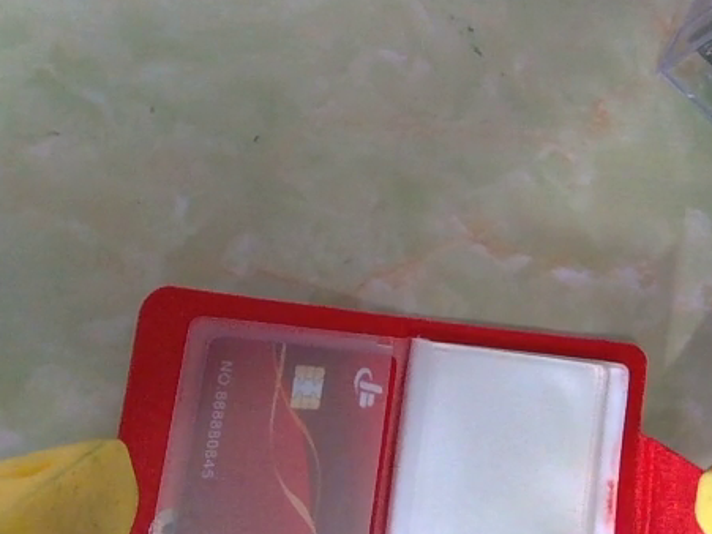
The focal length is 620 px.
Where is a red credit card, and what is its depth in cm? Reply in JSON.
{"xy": [262, 525], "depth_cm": 15.4}
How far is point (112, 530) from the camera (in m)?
0.089
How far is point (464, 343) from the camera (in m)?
0.188
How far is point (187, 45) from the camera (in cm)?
17.4
